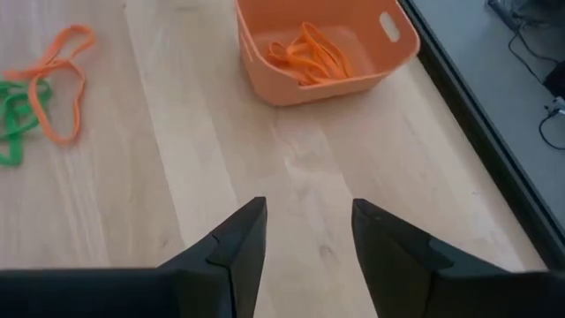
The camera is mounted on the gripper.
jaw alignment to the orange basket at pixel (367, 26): right 77 mm / up 81 mm
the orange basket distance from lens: 300 mm
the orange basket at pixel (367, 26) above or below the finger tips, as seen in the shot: above
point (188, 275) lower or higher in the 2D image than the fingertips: lower
